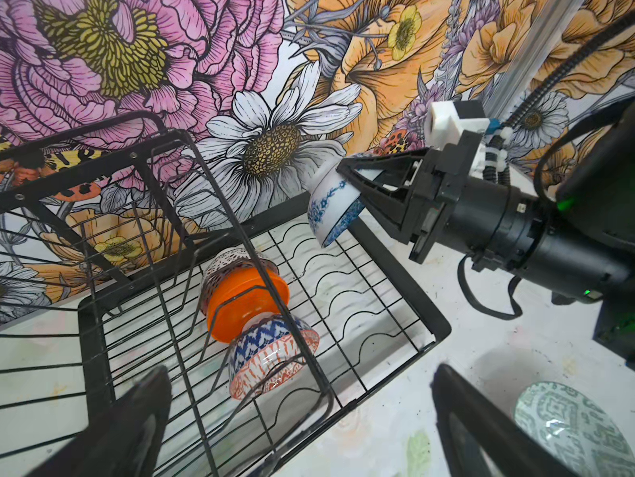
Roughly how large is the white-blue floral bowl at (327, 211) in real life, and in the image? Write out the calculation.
True span ≈ 6.4 cm
Edge pixels: (314, 173), (345, 229)
Span in pixels = √((345 - 314)² + (229 - 173)²) = 64 px
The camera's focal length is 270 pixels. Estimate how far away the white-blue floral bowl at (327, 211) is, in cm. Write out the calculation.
Distance from the camera = focal length · true span / span in pixels = 270 · 6.4 / 64 = 27.0 cm
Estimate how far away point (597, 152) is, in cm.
14.3
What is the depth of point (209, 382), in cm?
36.3
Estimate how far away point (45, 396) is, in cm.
35.7
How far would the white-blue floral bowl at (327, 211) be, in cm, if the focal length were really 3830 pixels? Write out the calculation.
Distance from the camera = focal length · true span / span in pixels = 3830 · 6.4 / 64 = 383.0 cm
